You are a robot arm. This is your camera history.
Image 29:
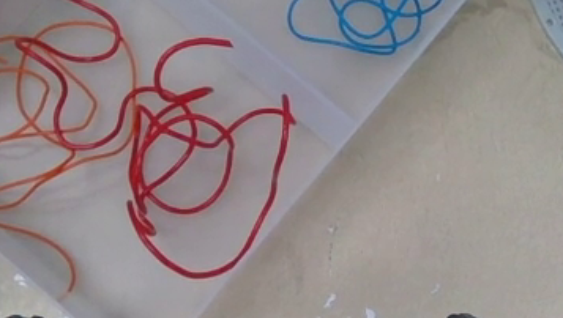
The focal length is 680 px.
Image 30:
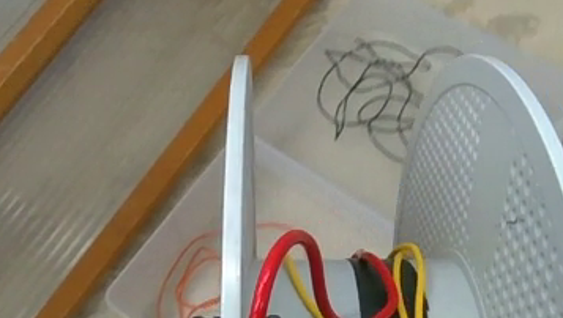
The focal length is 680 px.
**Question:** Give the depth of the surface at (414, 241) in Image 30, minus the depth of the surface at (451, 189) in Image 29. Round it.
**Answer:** -0.14 m

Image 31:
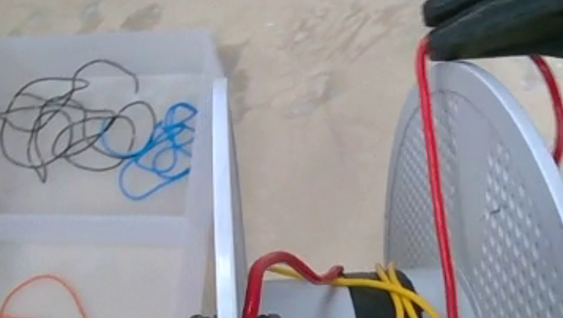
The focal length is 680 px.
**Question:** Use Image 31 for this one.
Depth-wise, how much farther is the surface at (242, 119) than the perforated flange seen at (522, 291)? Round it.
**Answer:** 0.38 m

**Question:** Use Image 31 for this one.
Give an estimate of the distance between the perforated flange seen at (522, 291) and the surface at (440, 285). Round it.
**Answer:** 0.04 m

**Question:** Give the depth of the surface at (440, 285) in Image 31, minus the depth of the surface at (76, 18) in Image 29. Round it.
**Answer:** -0.18 m

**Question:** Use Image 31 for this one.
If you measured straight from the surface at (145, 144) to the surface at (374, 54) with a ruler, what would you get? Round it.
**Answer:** 0.19 m

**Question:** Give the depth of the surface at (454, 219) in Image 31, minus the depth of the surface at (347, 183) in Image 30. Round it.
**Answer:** -0.30 m

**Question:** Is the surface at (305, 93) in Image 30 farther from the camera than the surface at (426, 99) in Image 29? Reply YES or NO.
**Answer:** YES

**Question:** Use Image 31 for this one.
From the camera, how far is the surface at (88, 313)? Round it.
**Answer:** 0.47 m

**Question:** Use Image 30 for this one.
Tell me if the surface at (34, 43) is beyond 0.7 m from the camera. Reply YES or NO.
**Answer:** NO

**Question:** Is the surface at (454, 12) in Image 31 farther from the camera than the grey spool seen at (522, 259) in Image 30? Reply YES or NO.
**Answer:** YES

